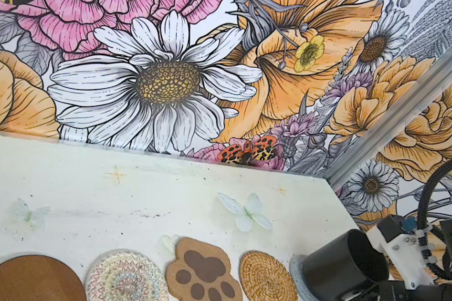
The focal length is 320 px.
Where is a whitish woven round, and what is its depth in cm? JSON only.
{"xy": [127, 293], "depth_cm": 38.4}
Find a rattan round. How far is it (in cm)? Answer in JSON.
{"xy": [268, 285], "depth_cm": 50.3}
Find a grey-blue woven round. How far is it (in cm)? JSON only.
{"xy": [305, 296], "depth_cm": 52.2}
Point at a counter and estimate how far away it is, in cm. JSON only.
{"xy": [89, 203], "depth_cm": 45.2}
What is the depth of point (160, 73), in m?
0.501
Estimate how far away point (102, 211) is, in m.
0.453
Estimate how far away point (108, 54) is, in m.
0.454
